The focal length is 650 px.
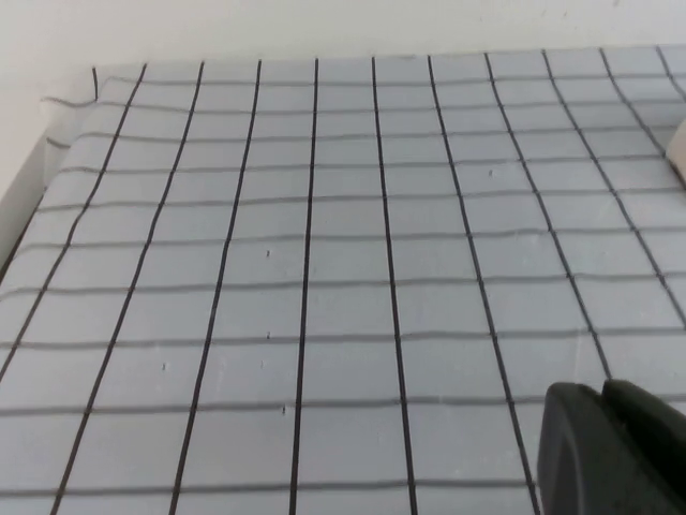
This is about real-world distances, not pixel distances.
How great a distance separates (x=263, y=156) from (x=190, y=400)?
8.28 inches

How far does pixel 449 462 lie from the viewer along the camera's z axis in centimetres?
27.4

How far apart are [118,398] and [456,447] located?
0.15 metres

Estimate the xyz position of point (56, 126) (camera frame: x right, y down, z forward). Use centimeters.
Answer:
(-21.7, -11.2, 50.4)

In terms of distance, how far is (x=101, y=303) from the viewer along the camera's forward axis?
1.131 feet

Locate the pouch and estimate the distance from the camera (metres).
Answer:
(677, 150), 0.428 metres

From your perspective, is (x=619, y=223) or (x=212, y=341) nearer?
(x=212, y=341)

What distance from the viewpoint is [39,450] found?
0.28 metres

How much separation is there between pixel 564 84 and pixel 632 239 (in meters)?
0.20

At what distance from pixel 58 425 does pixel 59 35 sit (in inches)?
14.50

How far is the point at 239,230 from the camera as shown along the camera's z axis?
0.39m

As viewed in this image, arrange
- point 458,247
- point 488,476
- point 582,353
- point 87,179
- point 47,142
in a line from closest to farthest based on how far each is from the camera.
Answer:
1. point 488,476
2. point 582,353
3. point 458,247
4. point 87,179
5. point 47,142

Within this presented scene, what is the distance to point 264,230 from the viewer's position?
1.287 ft

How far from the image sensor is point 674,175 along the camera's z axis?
1.416 feet

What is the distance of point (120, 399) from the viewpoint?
0.978 ft

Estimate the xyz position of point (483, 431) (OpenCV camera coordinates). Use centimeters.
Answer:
(6.3, 7.0, 28.5)

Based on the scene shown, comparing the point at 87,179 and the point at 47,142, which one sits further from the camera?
the point at 47,142

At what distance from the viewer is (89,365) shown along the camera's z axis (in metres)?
0.31
